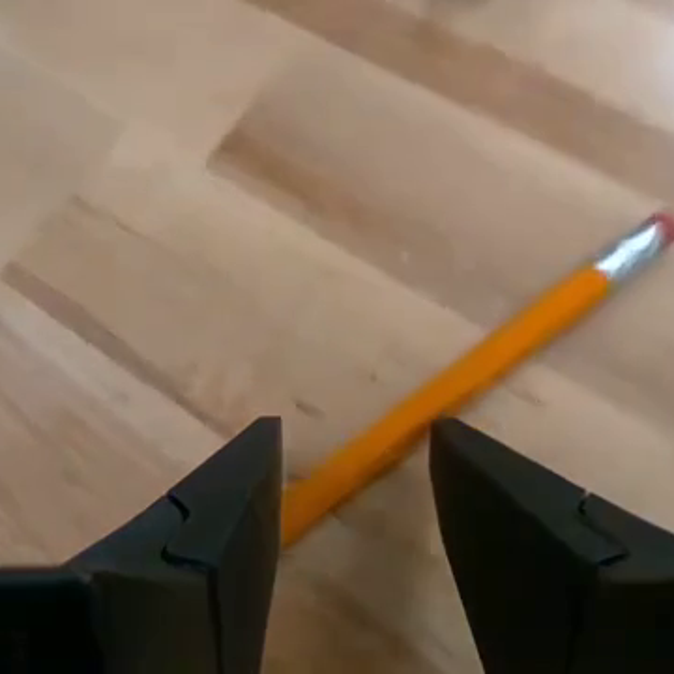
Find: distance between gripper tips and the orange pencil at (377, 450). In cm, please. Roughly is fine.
1 centimeter
